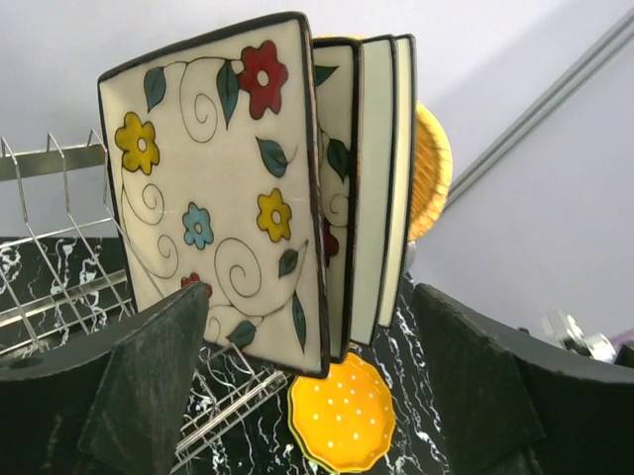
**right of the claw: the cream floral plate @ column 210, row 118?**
no

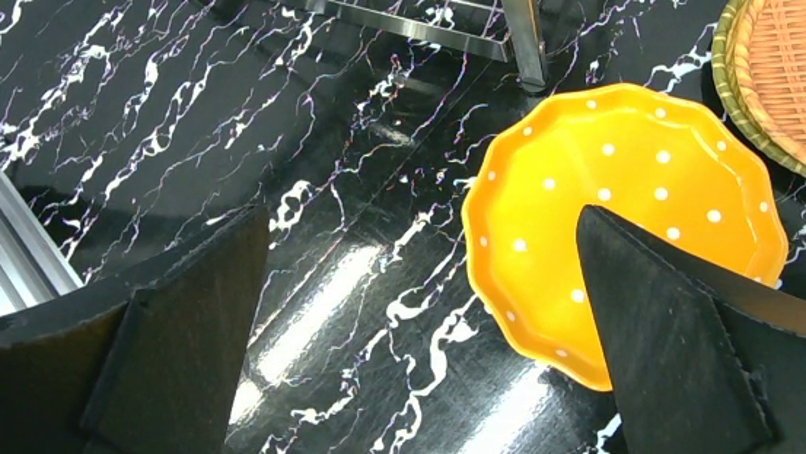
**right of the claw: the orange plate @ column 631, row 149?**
yes

